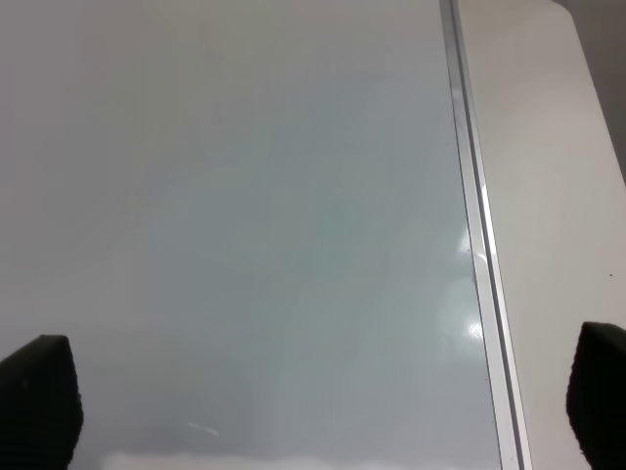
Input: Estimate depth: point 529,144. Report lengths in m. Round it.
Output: 0.52 metres
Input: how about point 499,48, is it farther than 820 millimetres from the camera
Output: no
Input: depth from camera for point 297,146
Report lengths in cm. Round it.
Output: 49 centimetres
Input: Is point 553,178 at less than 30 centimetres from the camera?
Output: no
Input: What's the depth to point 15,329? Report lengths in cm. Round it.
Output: 38 centimetres
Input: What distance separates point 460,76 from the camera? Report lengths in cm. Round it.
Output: 56 centimetres
